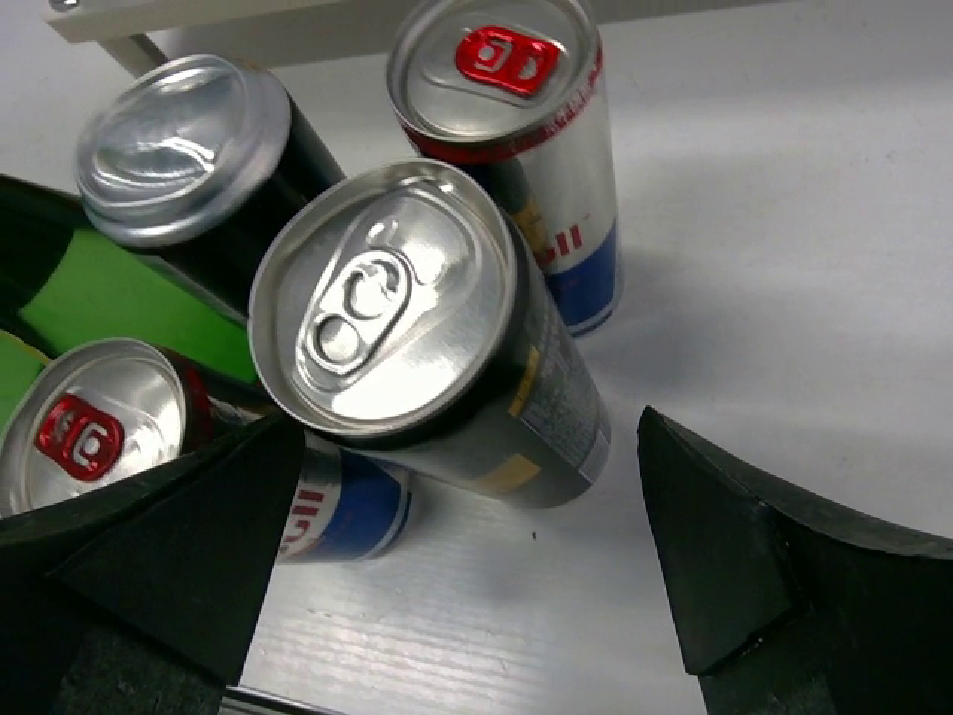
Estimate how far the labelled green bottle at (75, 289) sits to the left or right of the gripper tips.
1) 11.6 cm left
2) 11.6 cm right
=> 1
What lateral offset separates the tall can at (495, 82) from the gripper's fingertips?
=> 0.6 cm right
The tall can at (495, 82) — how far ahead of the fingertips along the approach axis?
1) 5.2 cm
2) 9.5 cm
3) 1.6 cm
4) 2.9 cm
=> 1
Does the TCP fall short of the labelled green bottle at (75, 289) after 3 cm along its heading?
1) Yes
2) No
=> 1
